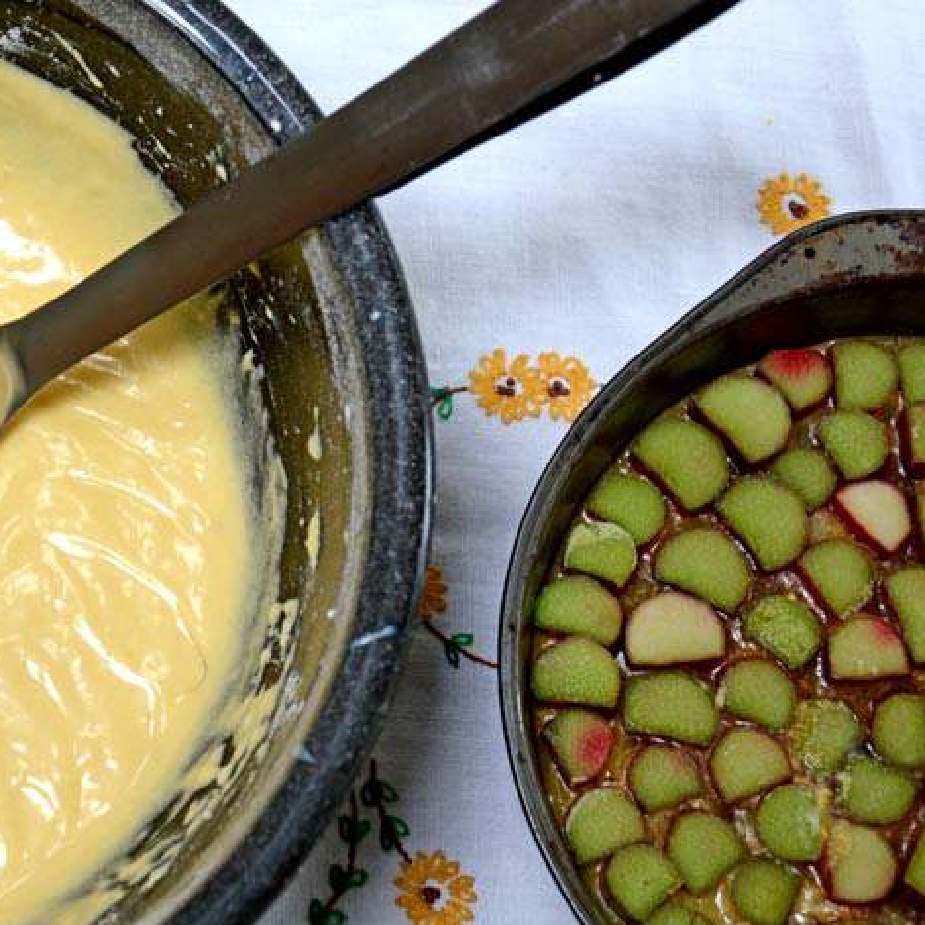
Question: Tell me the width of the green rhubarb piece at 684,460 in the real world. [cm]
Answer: 2.5 cm.

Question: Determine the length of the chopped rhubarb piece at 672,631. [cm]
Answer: 2.5 cm.

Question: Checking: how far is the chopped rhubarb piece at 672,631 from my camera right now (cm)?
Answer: 59.1 cm.

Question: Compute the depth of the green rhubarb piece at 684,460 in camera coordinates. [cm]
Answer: 60.1 cm.

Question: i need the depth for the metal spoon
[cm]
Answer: 47.7 cm.

